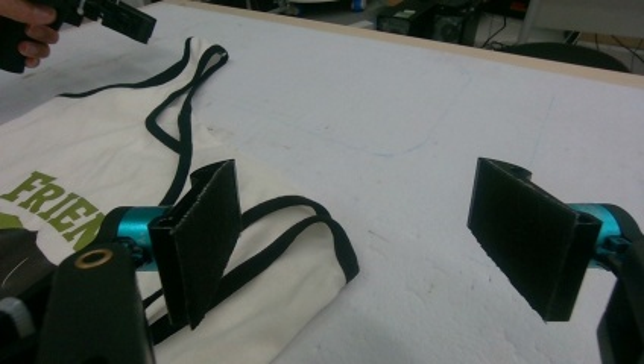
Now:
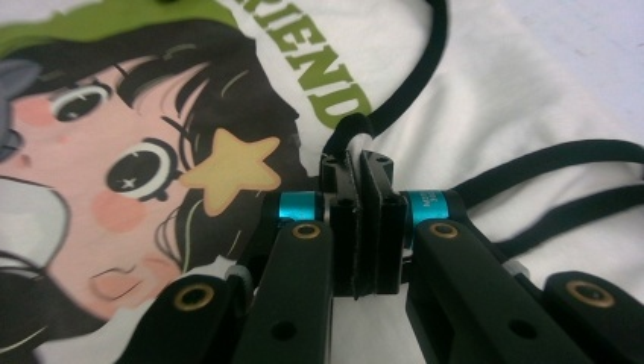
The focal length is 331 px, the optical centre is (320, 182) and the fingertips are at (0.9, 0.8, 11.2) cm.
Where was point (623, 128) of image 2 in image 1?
[306, 185]
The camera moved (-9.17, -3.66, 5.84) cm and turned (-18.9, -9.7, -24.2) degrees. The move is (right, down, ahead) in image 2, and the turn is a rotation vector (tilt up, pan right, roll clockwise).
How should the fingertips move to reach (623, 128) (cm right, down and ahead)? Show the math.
In image 1: (306, 185)
Lens distortion: small
Without the rotation = (306, 185) rotated by (18.9, 9.7, 24.2) degrees = (386, 81)
Disparity in x = 386 - 623 = -237 px
Pixels from centre = 386 - 320 = 66 px
Depth = (focal length * move right - pixels from centre * move ahead) / disparity = (331 * (-9.17) - 66 * 5.84) / (-237) = (-3035.27 - 385.44) / (-237) = -3420.71 / (-237) = 14.4 cm
Right of the camera = (x - centre x) * depth / focal length = (623 - 320) * 14.4 / 331 = 13.2 cm
Down from the camera = (y - centre y) * depth / focal length = (128 - 182) * 14.4 / 331 = -2.3 cm
Offset = (right, down, depth) - fingertips = (13.2, -2.3, 14.4) - (0.9, 0.8, 11.2) = (12.3, -3.1, 3.2) cm
If I closed now, would that point be between the fingertips? no
